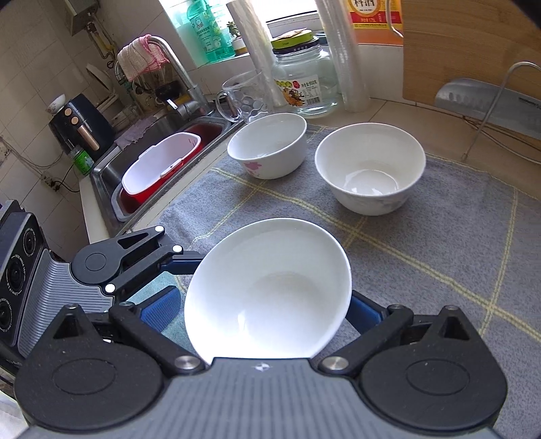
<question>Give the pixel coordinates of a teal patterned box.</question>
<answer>The camera can't see the teal patterned box from here.</answer>
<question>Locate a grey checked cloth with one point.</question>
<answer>[422, 270]</answer>
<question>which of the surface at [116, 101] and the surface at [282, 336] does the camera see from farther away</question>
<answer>The surface at [116, 101] lies farther out.</answer>
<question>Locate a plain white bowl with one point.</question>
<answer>[270, 290]</answer>
